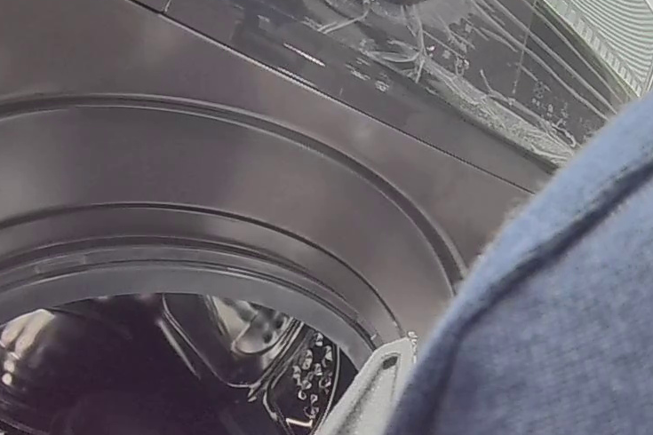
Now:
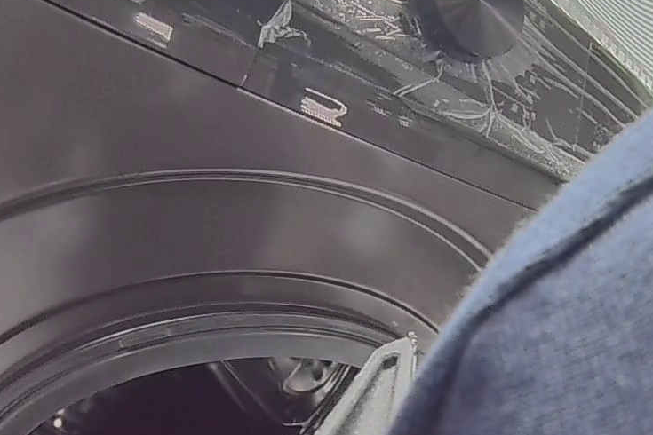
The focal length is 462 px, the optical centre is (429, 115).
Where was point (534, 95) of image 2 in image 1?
[468, 44]
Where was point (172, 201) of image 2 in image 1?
[92, 126]
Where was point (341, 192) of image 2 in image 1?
[262, 127]
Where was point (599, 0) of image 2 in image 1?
out of view
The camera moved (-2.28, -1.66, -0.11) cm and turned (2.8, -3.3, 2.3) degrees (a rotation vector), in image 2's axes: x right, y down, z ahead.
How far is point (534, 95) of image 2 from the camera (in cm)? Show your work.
Match in image 1: (468, 44)
Lens distortion: small
With the camera's turn undone = (468, 44) rotated by (-2.8, 3.3, -2.3) degrees = (492, 65)
Shift in x = 492 - 534 = -42 px
Pixels from centre = 492 - 429 = 63 px
Depth = (focal length × move right - pixels from centre × move ahead) / shift = (462 × (-2.28) - 63 × (-0.11)) / (-42) = (-1053.36 - (-6.93)) / (-42) = -1046.43 / (-42) = 24.9 cm
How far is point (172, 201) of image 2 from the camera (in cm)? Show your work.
Match in image 1: (92, 126)
Lens distortion: too large to triangulate
Depth ≈ 16.8 cm
